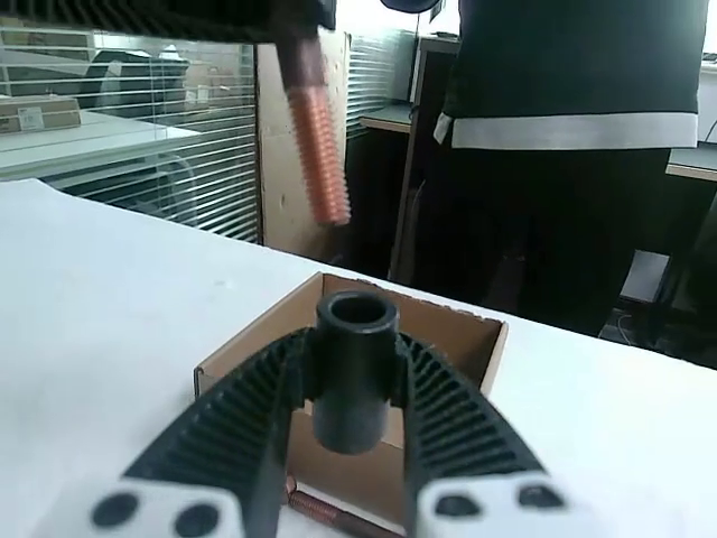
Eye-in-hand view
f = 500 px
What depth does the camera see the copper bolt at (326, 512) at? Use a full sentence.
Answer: The camera sees the copper bolt at (326, 512) at a depth of 25.6 cm.
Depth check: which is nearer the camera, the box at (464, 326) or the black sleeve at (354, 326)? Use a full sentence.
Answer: Looking at the box at (464, 326) and the black sleeve at (354, 326), the camera sits closer to the black sleeve.
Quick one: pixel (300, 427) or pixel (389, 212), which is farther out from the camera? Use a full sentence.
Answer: Of pixel (389, 212) and pixel (300, 427), the one with the larger depth is pixel (389, 212).
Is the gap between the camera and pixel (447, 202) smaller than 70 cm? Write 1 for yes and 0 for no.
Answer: 0
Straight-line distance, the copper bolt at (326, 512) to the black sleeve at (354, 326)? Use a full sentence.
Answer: A string stretched from the copper bolt at (326, 512) to the black sleeve at (354, 326) would measure 17.7 cm.
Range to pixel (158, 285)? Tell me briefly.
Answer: From the lens, pixel (158, 285) is about 46.6 cm away.
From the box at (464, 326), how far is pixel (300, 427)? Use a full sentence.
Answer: A string stretched from the box at (464, 326) to pixel (300, 427) would measure 16.0 cm.
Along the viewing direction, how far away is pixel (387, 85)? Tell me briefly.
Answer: Looking through the camera, pixel (387, 85) is about 177.5 cm away.
